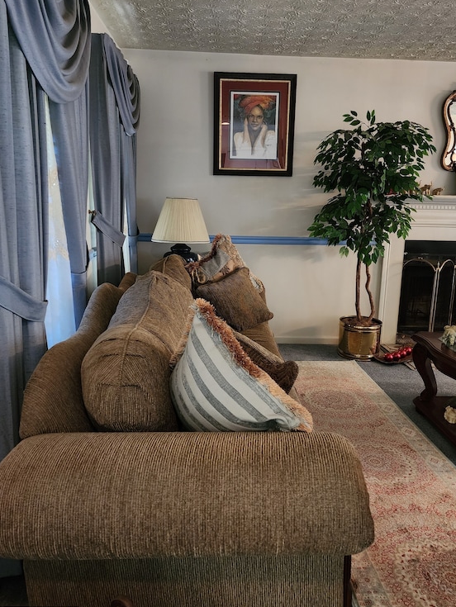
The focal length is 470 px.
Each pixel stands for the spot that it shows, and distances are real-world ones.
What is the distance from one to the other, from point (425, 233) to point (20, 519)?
3.67m

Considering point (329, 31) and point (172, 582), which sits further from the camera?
point (329, 31)

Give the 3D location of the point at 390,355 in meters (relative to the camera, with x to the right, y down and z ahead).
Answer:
(1.25, 0.40, 3.61)

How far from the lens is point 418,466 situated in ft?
7.32

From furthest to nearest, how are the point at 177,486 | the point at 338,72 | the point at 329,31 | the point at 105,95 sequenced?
the point at 338,72 > the point at 329,31 > the point at 105,95 > the point at 177,486

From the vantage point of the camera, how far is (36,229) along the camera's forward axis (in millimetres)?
1517

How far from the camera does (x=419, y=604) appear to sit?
147 cm

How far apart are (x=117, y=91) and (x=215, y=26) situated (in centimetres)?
83

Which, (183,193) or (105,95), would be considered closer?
(105,95)

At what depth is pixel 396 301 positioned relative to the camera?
3.99 metres

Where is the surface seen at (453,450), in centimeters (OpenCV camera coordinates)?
(114, 75, 239)

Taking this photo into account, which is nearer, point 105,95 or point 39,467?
point 39,467

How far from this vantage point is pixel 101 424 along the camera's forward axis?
3.91 feet

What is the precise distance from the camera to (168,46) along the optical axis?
3.47 meters

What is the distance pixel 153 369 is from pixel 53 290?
101cm

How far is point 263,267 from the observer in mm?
3968

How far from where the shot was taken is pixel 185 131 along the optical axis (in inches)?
147

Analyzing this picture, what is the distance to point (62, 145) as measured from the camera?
1812 millimetres

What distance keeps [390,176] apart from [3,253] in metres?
2.68

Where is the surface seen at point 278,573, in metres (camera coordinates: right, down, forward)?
(0.13, 0.67, 1.19)

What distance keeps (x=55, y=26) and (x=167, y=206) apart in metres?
1.73

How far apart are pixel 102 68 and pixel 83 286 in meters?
1.20

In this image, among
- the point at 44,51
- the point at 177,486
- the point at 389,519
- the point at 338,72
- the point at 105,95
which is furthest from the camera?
the point at 338,72
